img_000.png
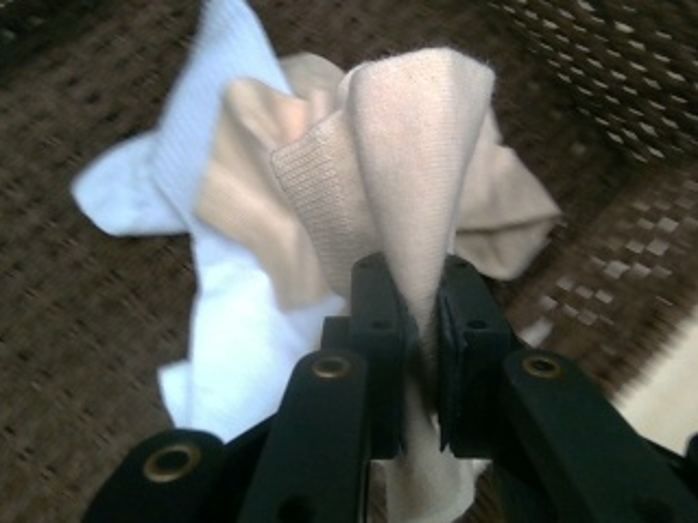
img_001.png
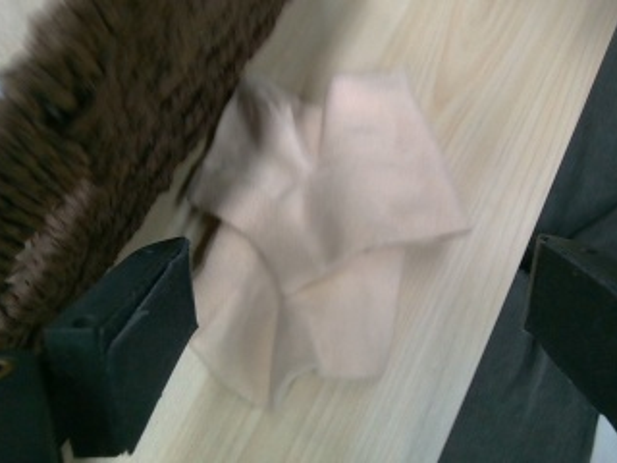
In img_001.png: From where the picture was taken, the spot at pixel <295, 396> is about 7.0 inches away.
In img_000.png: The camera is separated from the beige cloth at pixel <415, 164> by 3.4 inches.
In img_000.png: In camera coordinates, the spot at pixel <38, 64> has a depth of 8.5 inches.
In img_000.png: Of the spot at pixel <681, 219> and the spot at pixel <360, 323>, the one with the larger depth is the spot at pixel <681, 219>.
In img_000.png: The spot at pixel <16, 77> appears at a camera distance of 8.4 inches.
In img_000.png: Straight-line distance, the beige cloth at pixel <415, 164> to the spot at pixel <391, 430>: 1.9 inches.
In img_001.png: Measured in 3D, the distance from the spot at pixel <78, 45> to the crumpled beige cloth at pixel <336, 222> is 5.1 inches.
